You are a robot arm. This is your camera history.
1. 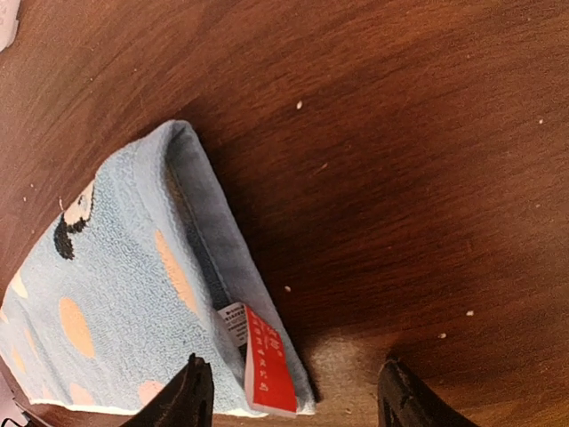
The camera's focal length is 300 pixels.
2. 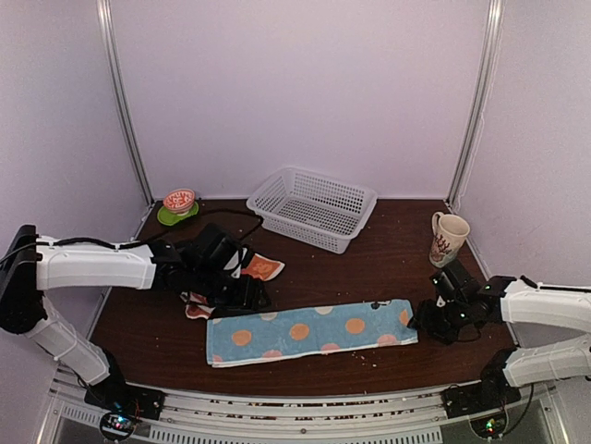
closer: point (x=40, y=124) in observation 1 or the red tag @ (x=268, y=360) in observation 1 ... The red tag @ (x=268, y=360) in observation 1.
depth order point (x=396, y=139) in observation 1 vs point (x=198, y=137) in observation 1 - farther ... Point (x=198, y=137) in observation 1.
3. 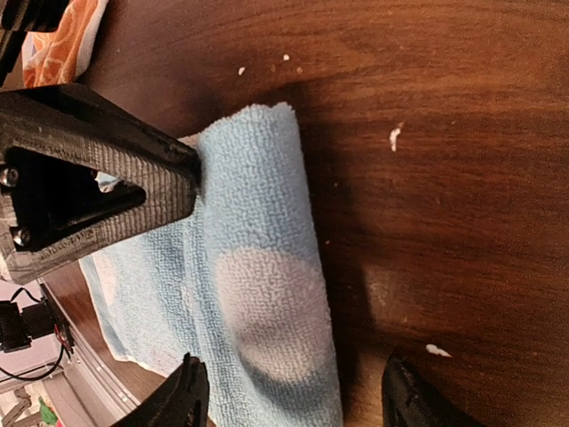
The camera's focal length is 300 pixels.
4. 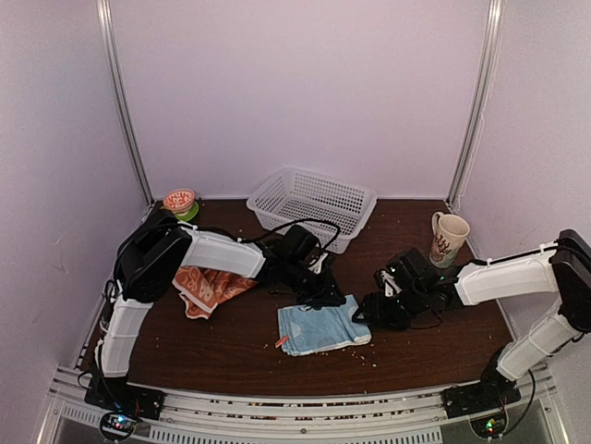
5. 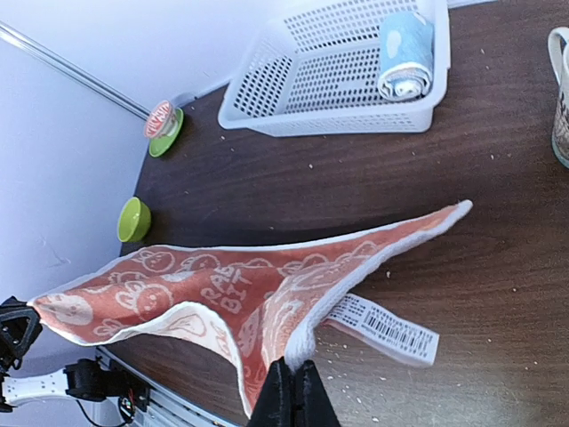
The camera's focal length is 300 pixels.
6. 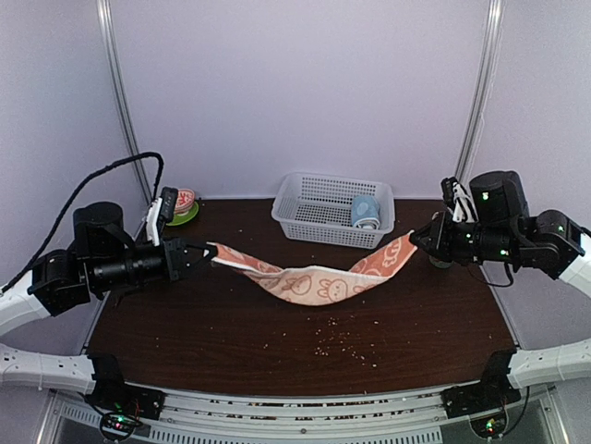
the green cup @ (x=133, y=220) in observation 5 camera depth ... 68 cm.
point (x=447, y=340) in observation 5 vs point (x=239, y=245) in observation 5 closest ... Point (x=447, y=340) in observation 5.
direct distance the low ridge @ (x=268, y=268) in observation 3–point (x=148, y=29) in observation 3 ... 16 cm.
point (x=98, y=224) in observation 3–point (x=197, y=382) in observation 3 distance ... 6 cm.
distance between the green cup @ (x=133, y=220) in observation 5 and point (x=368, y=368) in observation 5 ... 63 cm.
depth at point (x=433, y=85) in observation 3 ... 7 cm.
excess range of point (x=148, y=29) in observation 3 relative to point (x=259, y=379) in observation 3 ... 6 cm.
